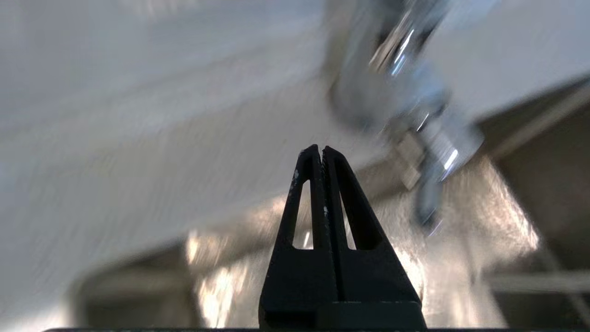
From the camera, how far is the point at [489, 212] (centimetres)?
Around 44.2 cm.
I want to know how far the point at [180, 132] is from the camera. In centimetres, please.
Maybe 24.2 cm.
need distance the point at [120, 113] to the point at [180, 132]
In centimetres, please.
Around 4.4 cm.
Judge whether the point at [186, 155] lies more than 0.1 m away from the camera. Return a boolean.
True
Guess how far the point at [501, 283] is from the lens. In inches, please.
About 16.3 in from the camera.
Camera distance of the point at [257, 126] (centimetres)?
Its depth is about 24.6 cm.
